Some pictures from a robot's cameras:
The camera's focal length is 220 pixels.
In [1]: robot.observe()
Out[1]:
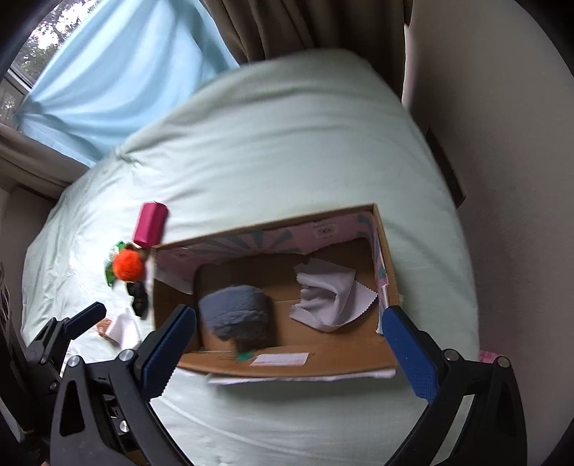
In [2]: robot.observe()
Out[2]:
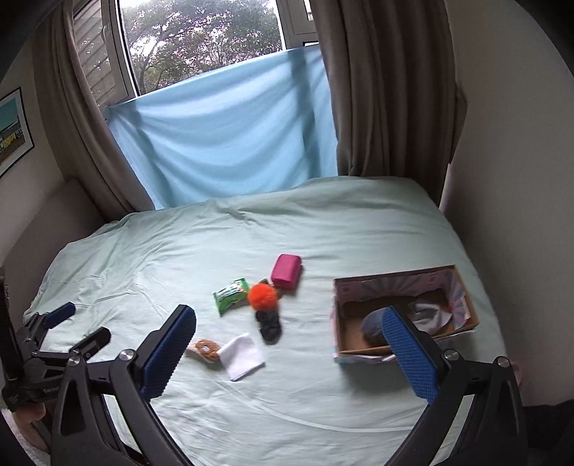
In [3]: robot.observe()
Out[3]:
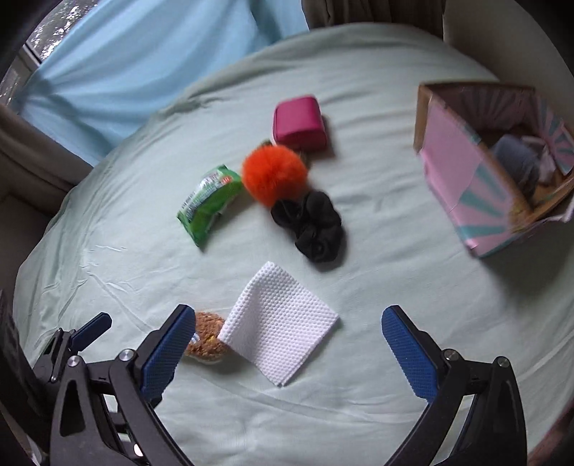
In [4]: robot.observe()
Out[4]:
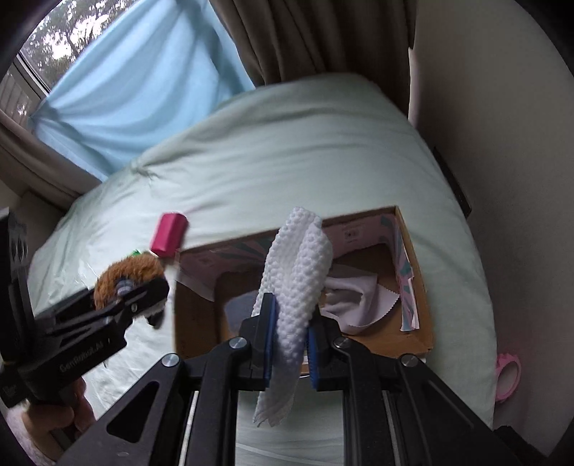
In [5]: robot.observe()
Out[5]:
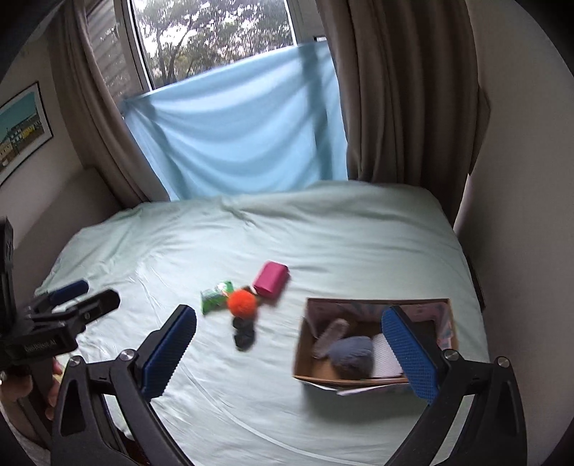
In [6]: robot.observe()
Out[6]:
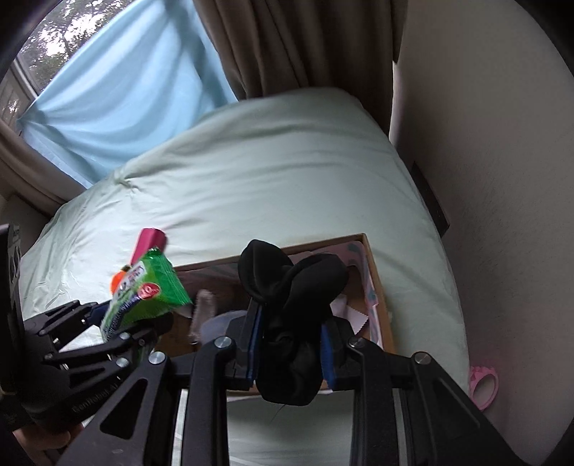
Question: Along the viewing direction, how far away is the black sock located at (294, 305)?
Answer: Roughly 101 mm.

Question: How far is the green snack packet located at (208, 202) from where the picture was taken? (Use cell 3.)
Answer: Roughly 267 mm.

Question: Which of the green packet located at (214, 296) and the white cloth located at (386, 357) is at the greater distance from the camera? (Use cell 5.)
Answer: The green packet.

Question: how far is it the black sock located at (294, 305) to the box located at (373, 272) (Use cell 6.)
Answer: Roughly 153 mm.

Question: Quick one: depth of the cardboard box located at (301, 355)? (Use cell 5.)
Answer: Roughly 391 mm.

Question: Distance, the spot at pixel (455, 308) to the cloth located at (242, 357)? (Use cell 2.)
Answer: Roughly 540 mm.

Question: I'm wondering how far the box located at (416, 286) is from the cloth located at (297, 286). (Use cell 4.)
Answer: Roughly 160 mm.

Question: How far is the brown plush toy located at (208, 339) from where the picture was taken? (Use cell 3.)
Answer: Roughly 195 mm.

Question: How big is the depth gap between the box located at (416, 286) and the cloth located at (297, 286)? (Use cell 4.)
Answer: Roughly 94 mm.

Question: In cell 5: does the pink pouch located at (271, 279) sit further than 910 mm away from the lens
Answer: No.

